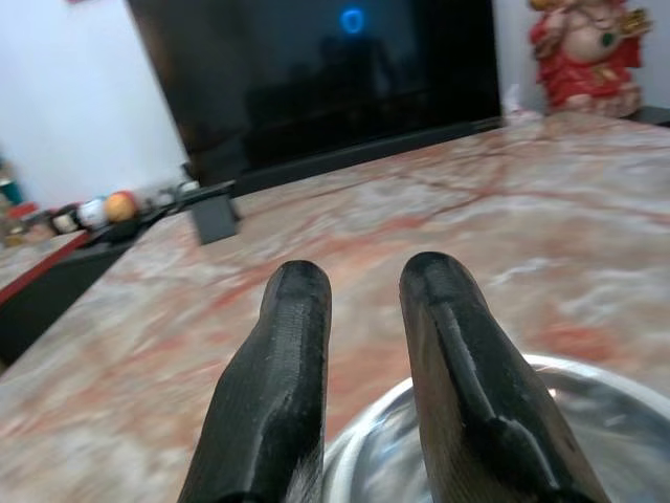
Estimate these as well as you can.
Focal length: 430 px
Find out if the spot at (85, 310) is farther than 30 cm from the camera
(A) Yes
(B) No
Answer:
(A) Yes
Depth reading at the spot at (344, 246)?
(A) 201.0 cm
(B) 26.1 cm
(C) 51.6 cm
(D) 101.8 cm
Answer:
(C) 51.6 cm
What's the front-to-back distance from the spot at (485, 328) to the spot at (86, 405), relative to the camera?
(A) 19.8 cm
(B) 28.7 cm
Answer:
(B) 28.7 cm
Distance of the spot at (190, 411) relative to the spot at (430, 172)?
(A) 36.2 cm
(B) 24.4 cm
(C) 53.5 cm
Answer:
(C) 53.5 cm
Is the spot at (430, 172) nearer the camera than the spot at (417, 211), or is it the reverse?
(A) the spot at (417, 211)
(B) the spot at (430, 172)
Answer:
(A) the spot at (417, 211)
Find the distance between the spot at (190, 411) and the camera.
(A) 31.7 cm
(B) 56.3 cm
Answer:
(A) 31.7 cm
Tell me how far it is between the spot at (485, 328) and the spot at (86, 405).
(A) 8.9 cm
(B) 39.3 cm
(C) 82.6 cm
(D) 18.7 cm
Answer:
(B) 39.3 cm
